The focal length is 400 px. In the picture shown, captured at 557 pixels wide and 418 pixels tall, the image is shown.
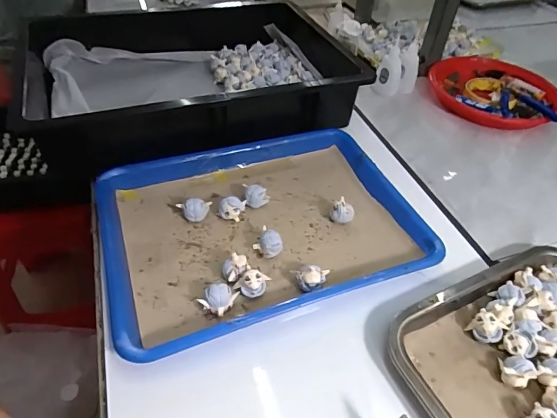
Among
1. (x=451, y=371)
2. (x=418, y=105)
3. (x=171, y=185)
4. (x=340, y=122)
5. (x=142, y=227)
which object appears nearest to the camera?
(x=451, y=371)

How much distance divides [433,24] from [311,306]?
0.527 meters

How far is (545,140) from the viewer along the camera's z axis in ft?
1.942

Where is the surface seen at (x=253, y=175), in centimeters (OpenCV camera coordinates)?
(-3.3, -4.4, 52.2)

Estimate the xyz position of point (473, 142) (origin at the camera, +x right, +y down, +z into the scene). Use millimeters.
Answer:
(294, -101, 592)

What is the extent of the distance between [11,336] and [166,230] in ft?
3.018

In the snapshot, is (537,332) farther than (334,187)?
No

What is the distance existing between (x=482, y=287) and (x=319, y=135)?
0.284 m

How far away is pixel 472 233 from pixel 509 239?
0.134 feet

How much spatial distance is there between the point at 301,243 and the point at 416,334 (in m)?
0.146

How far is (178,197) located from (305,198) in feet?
0.516

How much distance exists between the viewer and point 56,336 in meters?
1.079

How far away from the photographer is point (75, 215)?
0.974 metres

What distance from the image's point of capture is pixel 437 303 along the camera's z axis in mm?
365

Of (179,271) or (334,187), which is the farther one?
(334,187)

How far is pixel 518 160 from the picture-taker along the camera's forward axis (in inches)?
21.76

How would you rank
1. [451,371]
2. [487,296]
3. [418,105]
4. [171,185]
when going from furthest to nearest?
[418,105], [171,185], [487,296], [451,371]

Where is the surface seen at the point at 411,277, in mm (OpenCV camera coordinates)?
(137, 71, 405)

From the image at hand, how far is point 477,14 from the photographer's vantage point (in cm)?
103.3

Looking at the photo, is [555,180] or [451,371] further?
[555,180]

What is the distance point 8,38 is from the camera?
1500mm

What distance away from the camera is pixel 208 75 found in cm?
74.1

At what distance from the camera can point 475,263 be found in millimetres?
428
